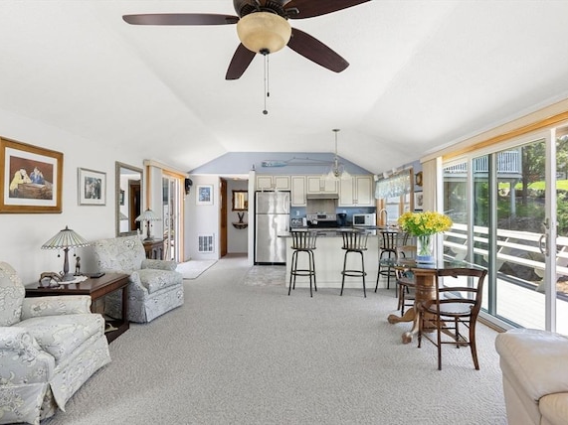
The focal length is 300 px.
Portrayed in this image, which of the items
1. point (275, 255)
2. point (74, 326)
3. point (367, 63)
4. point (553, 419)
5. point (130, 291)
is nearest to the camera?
point (553, 419)

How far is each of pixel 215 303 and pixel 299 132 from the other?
3.23 m

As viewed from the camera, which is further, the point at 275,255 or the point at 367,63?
the point at 275,255

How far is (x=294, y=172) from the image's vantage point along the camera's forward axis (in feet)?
24.2

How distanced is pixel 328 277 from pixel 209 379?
2.98 meters

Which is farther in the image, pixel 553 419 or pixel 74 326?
pixel 74 326

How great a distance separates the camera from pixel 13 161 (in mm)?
2779

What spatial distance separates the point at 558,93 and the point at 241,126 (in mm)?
4064

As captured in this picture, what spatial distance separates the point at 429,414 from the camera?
187 cm

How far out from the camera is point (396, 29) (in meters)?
2.26

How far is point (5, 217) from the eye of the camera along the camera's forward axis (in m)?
2.71

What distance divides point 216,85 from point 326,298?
10.3 feet

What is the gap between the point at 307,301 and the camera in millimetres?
4220

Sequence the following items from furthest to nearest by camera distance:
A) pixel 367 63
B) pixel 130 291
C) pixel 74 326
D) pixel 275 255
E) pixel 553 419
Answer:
1. pixel 275 255
2. pixel 130 291
3. pixel 367 63
4. pixel 74 326
5. pixel 553 419

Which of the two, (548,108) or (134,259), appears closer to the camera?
(548,108)

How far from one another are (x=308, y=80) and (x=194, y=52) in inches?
46.5

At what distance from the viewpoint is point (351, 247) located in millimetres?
4604

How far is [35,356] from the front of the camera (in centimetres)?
181

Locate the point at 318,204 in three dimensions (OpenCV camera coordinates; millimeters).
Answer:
(871, -209, 7423)

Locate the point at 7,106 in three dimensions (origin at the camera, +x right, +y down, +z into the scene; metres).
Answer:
(-2.35, -0.90, 2.68)

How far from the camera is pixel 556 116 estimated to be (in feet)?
7.82

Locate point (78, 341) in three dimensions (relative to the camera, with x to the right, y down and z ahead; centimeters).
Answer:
(-139, 87, 211)

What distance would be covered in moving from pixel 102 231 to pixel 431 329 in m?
4.20
